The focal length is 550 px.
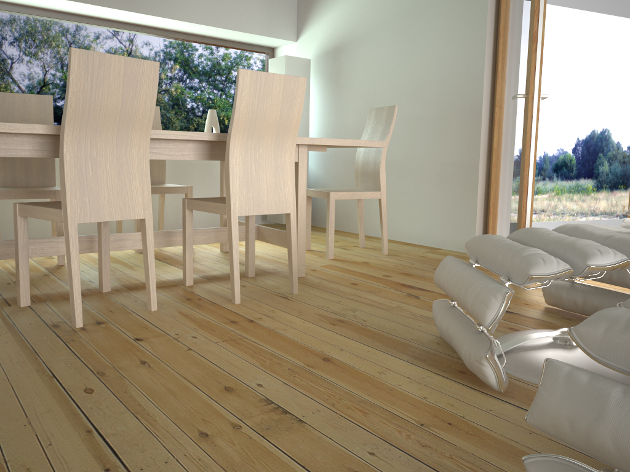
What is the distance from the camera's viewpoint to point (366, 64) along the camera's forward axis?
4.60m

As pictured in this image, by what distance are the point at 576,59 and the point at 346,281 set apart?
69.6 ft

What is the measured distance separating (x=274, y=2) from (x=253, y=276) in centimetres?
323

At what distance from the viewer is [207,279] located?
2.89m

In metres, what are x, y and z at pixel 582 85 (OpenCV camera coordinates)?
(10.27, -5.16, 20.91)

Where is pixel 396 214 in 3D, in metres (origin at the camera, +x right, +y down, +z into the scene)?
(0.66, -0.04, 4.42)

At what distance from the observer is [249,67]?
555 centimetres

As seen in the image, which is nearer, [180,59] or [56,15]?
[56,15]

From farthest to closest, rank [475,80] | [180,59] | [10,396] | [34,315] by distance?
[180,59] → [475,80] → [34,315] → [10,396]

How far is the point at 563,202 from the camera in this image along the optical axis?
21180mm

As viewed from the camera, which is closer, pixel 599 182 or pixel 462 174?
pixel 462 174

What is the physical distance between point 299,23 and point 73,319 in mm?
4051

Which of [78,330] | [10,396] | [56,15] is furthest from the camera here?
[56,15]

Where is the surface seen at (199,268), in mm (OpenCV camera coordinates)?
(-670, 285, 3153)

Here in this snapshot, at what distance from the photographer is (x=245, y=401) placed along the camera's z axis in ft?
4.77

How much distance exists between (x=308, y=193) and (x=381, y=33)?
5.25 ft

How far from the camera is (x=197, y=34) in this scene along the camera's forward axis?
16.8 ft

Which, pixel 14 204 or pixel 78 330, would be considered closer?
pixel 78 330

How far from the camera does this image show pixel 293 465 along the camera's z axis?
115cm

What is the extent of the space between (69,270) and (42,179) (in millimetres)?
1676

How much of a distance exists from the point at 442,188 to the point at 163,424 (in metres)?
3.11

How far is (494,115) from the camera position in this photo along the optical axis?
3733mm

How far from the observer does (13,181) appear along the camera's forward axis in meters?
3.37
